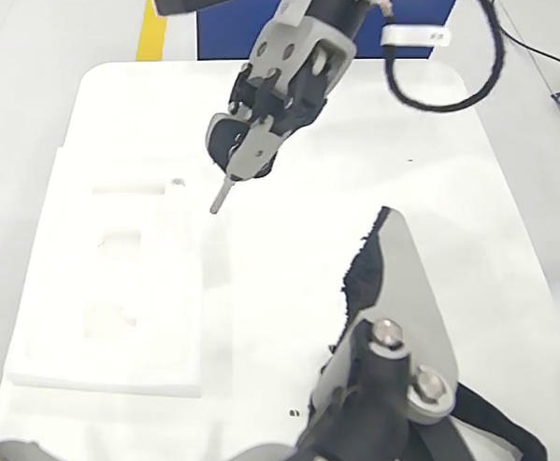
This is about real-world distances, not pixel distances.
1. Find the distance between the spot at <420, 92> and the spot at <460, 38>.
roughly 1227 mm
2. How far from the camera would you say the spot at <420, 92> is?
roughly 731 mm
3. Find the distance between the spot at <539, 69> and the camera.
roughly 1709 mm
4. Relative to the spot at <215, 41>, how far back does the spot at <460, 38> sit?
roughly 992 mm
